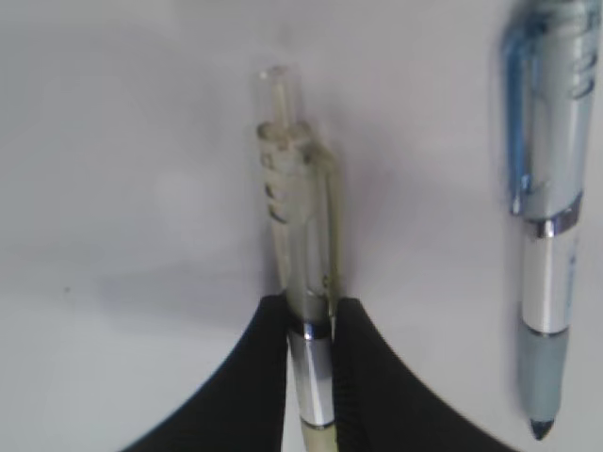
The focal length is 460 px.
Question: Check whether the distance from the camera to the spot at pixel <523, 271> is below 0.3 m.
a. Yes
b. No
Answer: a.

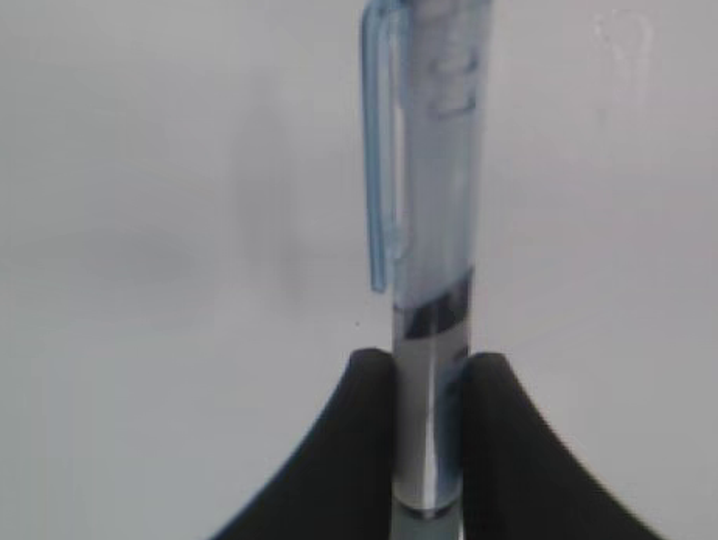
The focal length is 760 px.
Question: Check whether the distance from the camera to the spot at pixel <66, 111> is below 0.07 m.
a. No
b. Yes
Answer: a.

